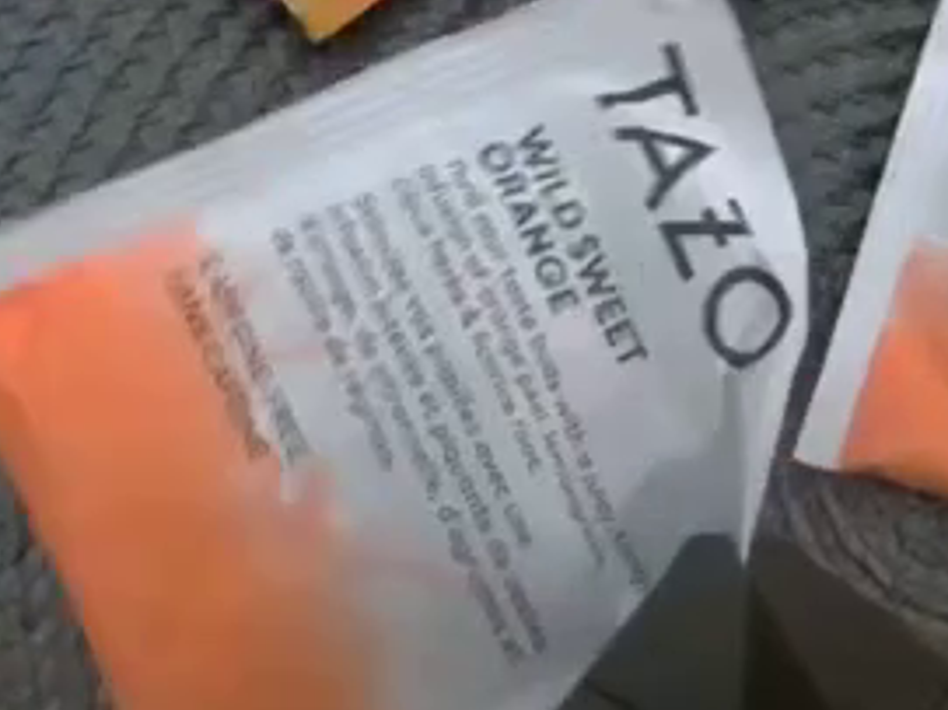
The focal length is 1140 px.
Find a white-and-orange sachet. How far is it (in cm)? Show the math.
Pixel: (348, 473)
Edges: (63, 579), (805, 259)
Size in the image = sqrt((805 - 63)**2 + (579 - 259)**2) = 808 px
Actual size ~ 7.6 cm
Distance from the camera = focal length * actual size / size in the image = 1140 * 7.6 / 808 = 10.7 cm
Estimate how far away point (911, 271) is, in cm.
11.3
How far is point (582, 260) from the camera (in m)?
0.11
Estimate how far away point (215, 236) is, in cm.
11.1
